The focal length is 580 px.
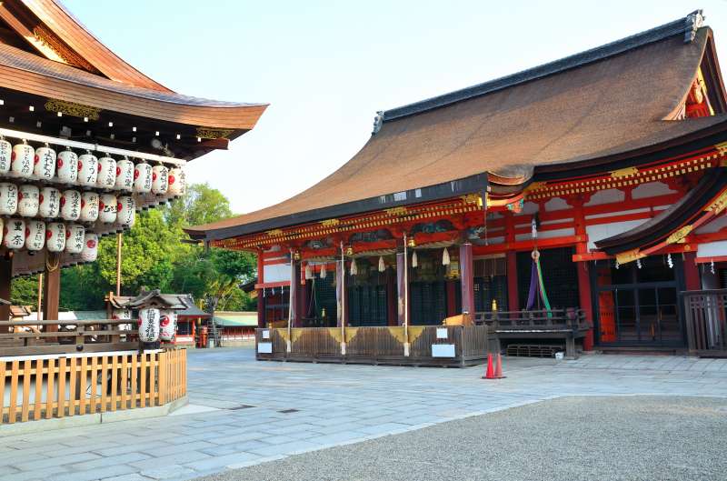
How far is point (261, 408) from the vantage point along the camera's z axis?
27.4 ft

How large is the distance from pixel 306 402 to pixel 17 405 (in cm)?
385

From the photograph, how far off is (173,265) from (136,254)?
193 inches

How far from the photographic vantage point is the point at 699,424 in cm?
609

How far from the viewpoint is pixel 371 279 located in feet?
66.7

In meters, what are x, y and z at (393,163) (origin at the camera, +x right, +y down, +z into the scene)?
(1.15, -3.00, 22.44)

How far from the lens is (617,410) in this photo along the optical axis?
720 centimetres

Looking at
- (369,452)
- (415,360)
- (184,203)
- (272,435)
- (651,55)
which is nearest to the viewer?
(369,452)

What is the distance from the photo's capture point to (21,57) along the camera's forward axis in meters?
9.05

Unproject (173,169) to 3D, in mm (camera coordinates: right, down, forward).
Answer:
(-3252, -1211, 9875)

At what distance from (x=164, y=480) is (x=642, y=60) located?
1993cm

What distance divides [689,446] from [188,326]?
3585cm

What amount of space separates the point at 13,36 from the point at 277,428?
26.5ft

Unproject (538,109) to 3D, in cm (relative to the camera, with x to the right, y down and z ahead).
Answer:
(613, -459, 2027)

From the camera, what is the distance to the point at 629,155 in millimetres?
13703

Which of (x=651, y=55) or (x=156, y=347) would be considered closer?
(x=156, y=347)

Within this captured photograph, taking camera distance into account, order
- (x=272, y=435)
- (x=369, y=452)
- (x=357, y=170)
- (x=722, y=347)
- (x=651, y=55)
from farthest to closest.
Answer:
1. (x=357, y=170)
2. (x=651, y=55)
3. (x=722, y=347)
4. (x=272, y=435)
5. (x=369, y=452)

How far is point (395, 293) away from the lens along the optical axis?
65.7 feet

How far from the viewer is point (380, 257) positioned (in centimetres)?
1856

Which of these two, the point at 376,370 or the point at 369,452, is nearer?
the point at 369,452

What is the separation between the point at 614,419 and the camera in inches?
258

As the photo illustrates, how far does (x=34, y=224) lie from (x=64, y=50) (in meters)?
3.25

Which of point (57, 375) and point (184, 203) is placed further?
point (184, 203)
